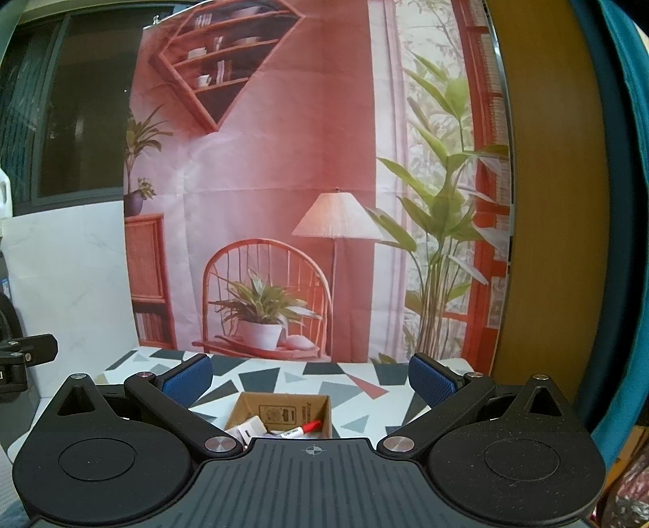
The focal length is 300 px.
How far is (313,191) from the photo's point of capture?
0.697 m

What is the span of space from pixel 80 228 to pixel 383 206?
3.578 feet

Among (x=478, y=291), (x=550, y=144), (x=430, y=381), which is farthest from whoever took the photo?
(x=478, y=291)

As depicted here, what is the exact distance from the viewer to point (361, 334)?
85.0 cm

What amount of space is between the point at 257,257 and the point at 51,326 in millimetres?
1031

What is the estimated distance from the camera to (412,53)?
21.36 inches

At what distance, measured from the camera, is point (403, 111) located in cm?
60.6

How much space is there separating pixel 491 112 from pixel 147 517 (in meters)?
0.903

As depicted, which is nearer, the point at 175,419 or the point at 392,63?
the point at 175,419

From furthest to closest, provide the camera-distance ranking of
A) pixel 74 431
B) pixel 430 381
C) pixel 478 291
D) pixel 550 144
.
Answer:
pixel 478 291
pixel 550 144
pixel 430 381
pixel 74 431

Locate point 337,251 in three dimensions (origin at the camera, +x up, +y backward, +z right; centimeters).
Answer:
(8.4, -75.7, 6.9)

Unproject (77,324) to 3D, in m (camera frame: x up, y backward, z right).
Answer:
(-0.171, -1.014, -1.003)

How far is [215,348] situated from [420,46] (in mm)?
1015

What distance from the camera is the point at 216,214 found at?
0.720 m

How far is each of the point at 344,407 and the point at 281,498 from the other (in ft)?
2.105

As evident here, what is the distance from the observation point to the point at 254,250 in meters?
0.758

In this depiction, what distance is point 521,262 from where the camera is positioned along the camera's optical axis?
69.4 centimetres

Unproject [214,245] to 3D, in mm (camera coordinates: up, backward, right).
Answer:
(100, -750, -244)

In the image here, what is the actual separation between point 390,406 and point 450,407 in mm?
622

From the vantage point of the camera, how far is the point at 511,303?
737mm

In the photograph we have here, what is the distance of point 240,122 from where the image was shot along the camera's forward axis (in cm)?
63.2

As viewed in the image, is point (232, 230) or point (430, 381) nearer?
point (430, 381)

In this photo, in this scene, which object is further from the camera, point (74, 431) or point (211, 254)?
point (211, 254)
